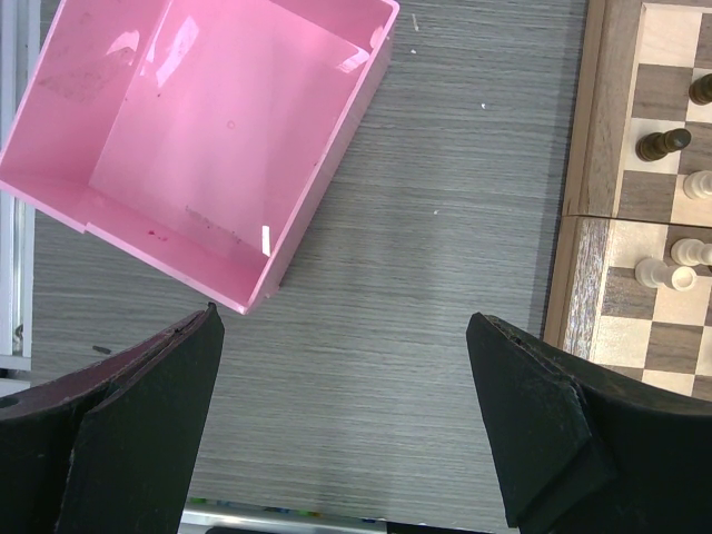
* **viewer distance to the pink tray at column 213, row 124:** 0.28 m.
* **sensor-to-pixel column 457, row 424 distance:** 0.29 m.
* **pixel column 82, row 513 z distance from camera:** 0.07 m.
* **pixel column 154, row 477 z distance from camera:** 0.10 m.
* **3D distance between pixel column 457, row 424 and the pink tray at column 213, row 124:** 0.26 m.
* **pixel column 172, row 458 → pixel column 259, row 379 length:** 0.19 m.
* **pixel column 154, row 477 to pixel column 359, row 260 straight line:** 0.20 m.
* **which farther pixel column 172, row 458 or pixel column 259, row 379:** Pixel column 259, row 379.
